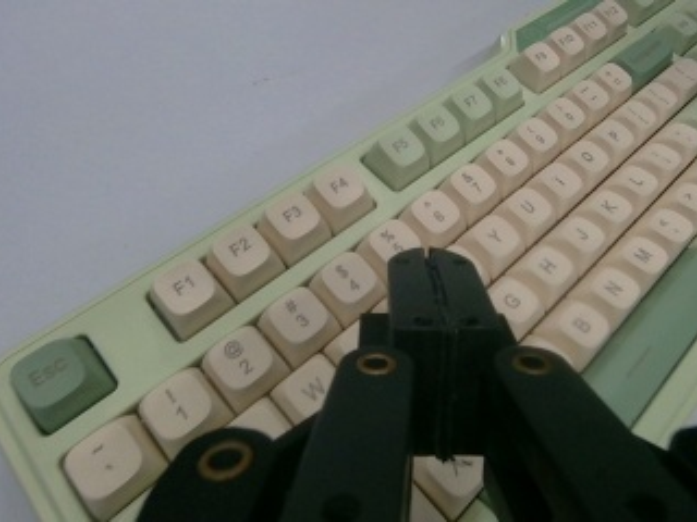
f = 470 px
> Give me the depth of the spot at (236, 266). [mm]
139 millimeters.
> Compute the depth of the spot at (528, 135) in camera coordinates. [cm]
17.5 centimeters.
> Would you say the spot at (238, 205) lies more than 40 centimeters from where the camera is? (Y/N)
N.
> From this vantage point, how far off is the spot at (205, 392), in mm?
122 millimeters.
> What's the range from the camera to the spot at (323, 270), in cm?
14.0 centimeters.
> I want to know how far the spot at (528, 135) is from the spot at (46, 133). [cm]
21.2 centimeters.
